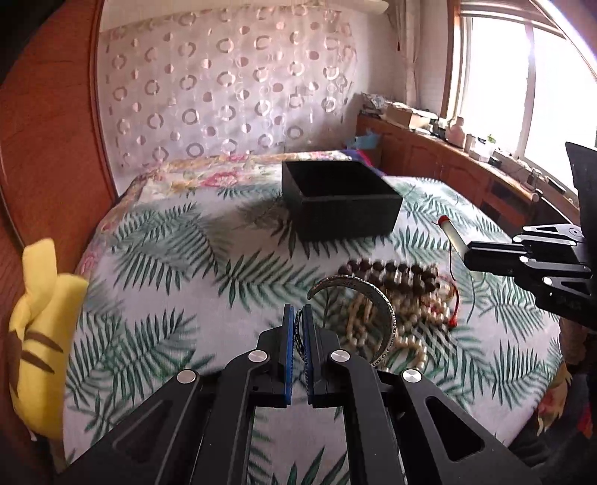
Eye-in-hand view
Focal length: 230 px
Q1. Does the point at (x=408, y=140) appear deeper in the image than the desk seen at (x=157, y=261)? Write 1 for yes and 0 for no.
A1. 1

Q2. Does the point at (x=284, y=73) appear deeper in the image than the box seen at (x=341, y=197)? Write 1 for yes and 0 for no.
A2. 1

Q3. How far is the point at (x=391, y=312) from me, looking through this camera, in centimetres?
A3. about 12 cm

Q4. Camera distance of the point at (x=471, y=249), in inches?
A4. about 5 in

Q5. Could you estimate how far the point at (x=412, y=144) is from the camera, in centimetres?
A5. about 145 cm

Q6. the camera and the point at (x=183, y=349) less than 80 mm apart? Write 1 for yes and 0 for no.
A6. 0

